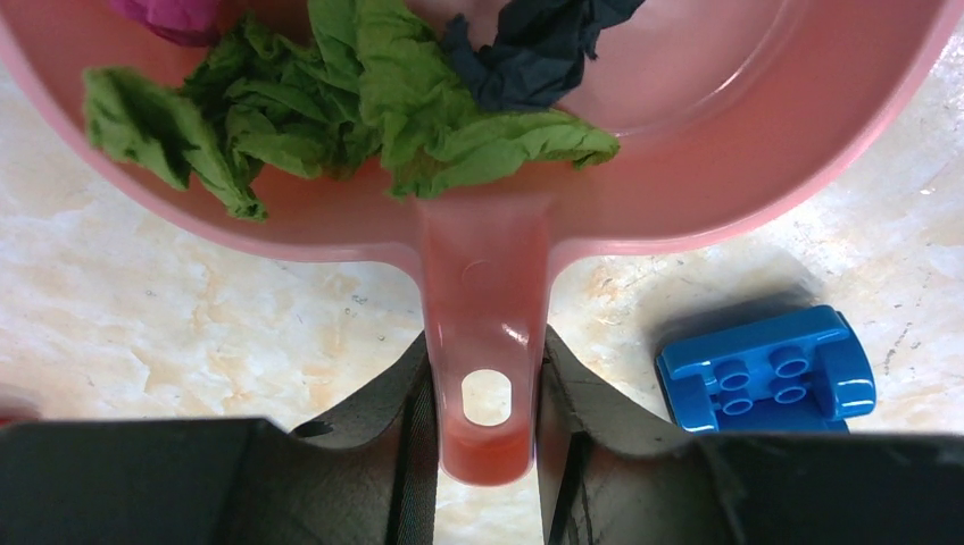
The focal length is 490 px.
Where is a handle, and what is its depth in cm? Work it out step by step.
Location: (483, 232)
Edges: (428, 340), (543, 340)
Size in the image = 543 - 428 = 115 px
Physical size ≈ 2.5 cm
Distance = focal length * physical size / size in the image = 490 * 2.5 / 115 = 10.7 cm
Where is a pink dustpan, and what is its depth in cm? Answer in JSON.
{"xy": [748, 90], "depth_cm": 10.3}
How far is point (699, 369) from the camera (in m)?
0.149
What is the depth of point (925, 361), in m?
0.181
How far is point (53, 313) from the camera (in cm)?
15.0
